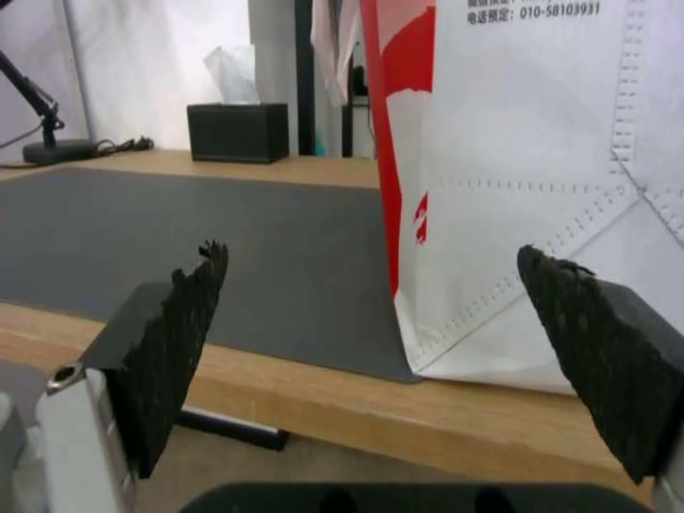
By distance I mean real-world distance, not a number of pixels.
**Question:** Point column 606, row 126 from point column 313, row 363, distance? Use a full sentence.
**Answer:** A straight line from point column 606, row 126 to point column 313, row 363 would be 21.7 cm long.

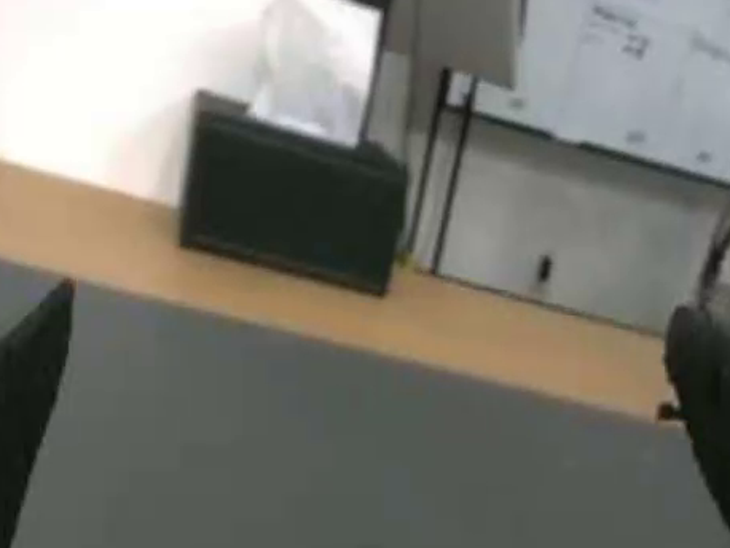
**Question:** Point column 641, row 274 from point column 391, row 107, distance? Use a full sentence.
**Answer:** A straight line from point column 641, row 274 to point column 391, row 107 would be 127.8 cm long.

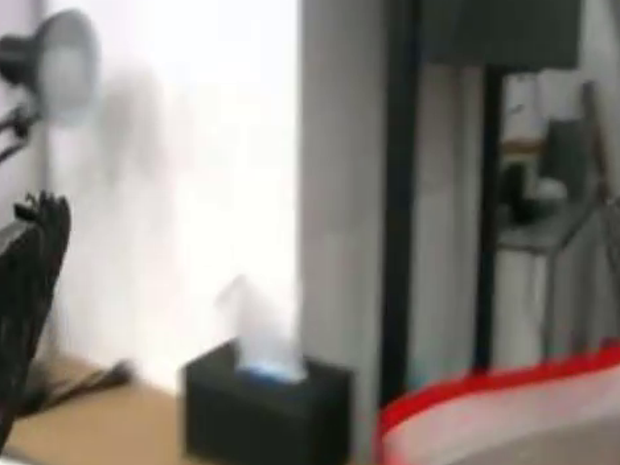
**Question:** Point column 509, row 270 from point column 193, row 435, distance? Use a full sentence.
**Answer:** A straight line from point column 509, row 270 to point column 193, row 435 would be 124.7 cm long.

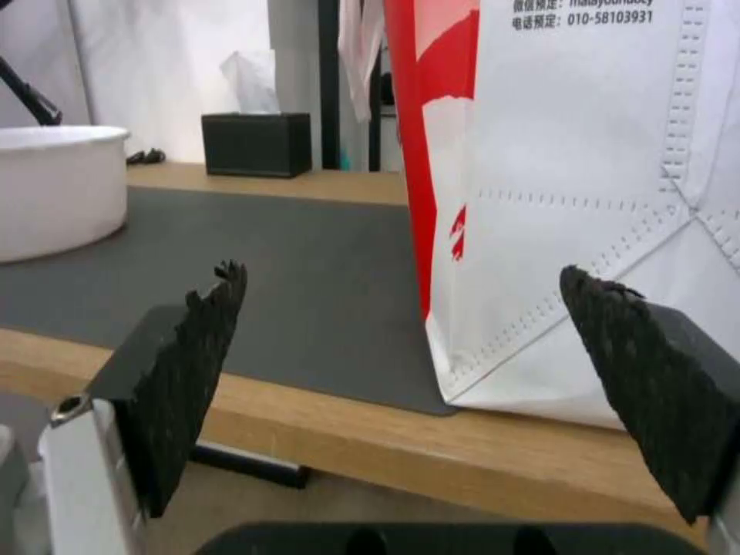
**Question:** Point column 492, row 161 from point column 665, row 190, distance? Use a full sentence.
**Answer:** A straight line from point column 492, row 161 to point column 665, row 190 would be 8.6 cm long.

